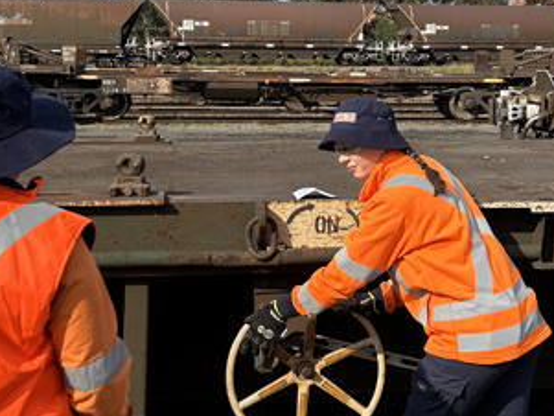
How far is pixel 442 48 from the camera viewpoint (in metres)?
28.6

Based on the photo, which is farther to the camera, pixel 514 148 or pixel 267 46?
pixel 267 46

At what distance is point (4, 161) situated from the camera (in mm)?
1786

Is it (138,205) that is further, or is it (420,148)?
(420,148)

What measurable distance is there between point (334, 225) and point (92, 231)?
1293 millimetres

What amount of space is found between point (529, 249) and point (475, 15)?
2665cm

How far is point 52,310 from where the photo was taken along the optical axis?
180cm

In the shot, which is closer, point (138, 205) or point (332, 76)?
point (138, 205)

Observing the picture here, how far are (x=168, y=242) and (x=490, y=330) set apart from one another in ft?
3.74

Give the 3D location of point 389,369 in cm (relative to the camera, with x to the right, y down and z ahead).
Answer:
(53, 76, 406)

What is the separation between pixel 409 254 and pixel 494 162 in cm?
234

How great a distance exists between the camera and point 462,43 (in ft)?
93.2

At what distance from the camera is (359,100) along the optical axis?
107 inches

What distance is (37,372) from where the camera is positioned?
181 cm

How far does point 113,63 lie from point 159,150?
894 inches

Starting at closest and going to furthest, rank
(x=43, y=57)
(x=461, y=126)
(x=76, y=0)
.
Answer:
(x=461, y=126) → (x=43, y=57) → (x=76, y=0)

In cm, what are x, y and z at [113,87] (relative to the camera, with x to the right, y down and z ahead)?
(-317, -235, 1714)

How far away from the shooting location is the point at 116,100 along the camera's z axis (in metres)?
17.8

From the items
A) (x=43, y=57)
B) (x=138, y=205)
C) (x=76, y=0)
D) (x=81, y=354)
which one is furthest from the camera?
(x=76, y=0)

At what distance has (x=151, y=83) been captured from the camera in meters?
16.9

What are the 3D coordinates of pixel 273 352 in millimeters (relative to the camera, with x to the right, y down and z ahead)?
(-11, 489, 2938)

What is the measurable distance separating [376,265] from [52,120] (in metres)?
1.10

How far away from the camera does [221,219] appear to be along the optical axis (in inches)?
121
